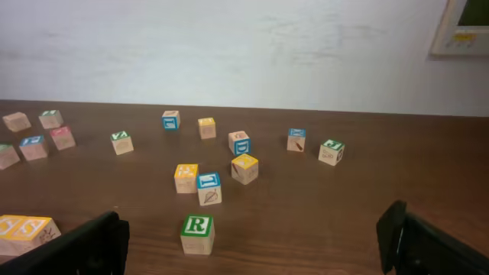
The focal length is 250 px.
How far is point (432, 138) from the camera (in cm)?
48.8
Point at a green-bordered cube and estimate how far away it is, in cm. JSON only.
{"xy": [50, 117], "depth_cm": 52.8}
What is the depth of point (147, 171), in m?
0.403
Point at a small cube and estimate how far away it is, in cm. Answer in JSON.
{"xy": [331, 150], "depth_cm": 40.6}
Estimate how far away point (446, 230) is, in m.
0.297
